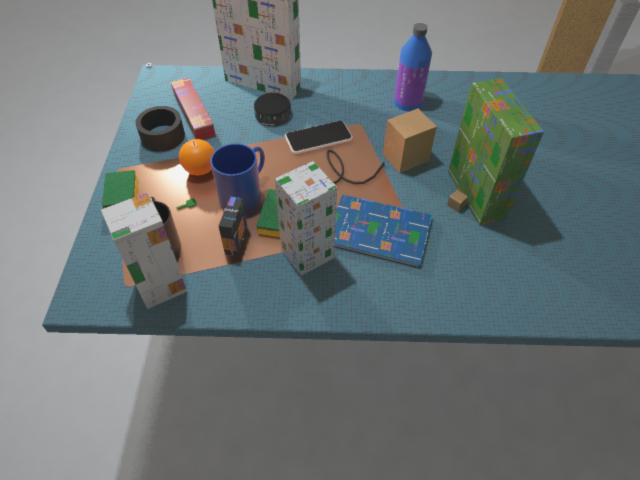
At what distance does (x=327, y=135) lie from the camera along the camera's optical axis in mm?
1200

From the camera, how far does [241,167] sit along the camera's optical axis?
1.09m

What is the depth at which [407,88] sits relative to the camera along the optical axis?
3.995ft

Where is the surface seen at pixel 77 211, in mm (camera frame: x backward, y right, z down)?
(-2029, -917, -108)

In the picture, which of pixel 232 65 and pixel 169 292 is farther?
pixel 232 65

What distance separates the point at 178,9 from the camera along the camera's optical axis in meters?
2.91

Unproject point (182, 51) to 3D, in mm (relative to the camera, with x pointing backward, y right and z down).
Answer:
(-2673, -685, -939)

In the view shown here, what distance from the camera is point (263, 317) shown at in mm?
927

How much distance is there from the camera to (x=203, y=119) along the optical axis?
118.6 cm

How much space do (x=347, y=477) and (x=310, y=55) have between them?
1970 millimetres

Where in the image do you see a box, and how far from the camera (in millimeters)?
(409,140), 1075 millimeters

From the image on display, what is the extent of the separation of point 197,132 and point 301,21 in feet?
6.27

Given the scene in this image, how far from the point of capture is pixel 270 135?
3.980 ft

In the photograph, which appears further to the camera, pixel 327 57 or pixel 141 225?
pixel 327 57

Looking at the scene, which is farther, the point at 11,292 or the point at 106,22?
the point at 106,22

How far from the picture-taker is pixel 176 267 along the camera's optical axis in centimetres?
89.5

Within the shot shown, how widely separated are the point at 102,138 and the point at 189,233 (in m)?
1.47

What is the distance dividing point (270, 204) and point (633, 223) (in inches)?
28.21
